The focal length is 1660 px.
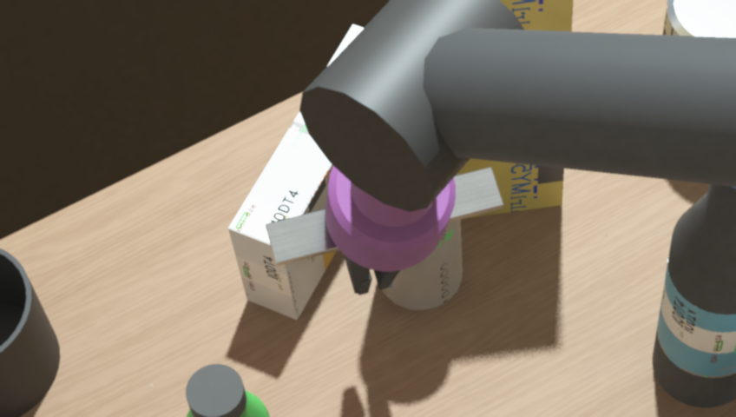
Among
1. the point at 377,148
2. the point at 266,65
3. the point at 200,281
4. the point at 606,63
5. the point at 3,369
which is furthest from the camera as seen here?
the point at 266,65

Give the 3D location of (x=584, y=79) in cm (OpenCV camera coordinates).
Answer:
(7.8, -4.6, 59.9)

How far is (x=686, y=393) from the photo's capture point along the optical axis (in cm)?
97.9

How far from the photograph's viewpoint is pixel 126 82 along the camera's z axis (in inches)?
57.63

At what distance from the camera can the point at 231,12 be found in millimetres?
1465

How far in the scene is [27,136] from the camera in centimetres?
145.0

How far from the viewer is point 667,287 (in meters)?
0.920

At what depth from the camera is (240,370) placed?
102.4 centimetres

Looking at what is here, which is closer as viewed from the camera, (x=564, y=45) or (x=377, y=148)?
(x=564, y=45)

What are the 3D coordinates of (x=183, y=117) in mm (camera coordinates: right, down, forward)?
(-171, -84, 1543)

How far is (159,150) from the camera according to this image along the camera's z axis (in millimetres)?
1562

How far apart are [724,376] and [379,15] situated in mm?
379

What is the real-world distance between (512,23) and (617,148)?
99 mm

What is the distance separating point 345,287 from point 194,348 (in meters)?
0.102

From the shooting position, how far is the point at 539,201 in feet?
3.490

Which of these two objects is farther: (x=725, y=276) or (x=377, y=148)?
(x=725, y=276)

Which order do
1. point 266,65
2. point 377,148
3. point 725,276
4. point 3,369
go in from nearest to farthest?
1. point 377,148
2. point 725,276
3. point 3,369
4. point 266,65

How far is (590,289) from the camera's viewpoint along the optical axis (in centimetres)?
103.7

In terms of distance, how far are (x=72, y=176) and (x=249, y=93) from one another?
18.3 centimetres

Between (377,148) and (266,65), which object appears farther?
(266,65)

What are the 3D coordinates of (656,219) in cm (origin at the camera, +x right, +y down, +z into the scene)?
(18.4, 0.7, 106.1)

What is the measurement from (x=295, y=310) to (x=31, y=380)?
16.5 centimetres

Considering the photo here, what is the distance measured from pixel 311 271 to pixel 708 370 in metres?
0.250
